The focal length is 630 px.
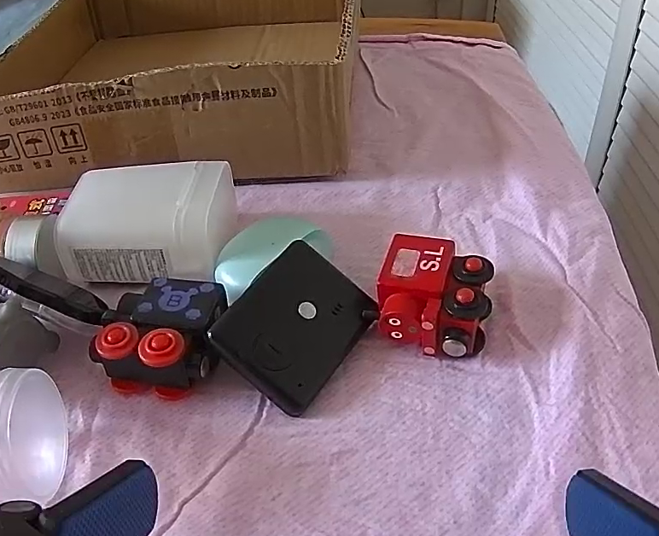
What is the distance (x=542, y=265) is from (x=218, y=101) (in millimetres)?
190

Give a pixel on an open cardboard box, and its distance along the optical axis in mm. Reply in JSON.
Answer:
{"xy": [156, 120], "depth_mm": 341}

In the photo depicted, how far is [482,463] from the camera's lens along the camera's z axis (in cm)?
23.3

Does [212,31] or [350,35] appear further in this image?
[212,31]

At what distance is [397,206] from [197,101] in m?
0.125

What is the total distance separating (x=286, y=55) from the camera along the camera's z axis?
477 mm

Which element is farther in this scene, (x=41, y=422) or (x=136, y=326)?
(x=136, y=326)

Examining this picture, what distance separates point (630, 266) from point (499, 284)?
460 mm

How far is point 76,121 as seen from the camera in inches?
13.41

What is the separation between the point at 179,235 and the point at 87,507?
20.1 centimetres

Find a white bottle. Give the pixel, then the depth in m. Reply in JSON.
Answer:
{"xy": [147, 222], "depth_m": 0.294}

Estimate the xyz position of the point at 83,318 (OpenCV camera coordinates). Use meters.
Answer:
(-0.111, 0.021, 0.270)

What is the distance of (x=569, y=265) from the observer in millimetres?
304

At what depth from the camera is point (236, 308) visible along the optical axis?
26.1cm

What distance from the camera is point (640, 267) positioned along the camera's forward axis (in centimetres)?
65.6

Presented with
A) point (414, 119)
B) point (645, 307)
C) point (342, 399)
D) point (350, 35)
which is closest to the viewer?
point (342, 399)

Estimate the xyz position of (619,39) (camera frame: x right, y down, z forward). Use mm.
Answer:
(332, -274, 655)

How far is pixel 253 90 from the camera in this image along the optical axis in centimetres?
32.9

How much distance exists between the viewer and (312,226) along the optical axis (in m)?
0.312

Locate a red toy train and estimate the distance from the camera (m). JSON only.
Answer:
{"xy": [436, 297], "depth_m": 0.267}
